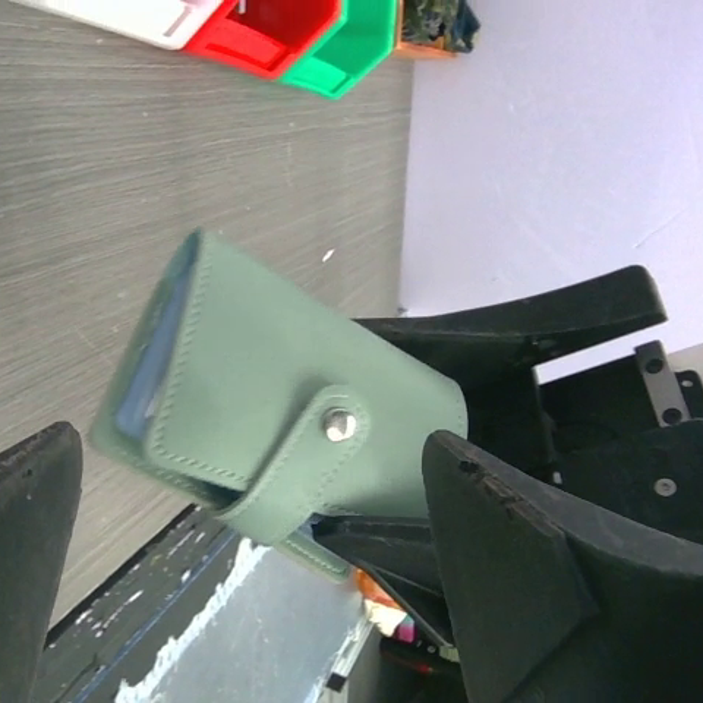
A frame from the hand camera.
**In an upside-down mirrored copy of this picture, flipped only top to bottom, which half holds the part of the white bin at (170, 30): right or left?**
left

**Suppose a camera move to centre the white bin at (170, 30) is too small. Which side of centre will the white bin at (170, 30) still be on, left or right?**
left

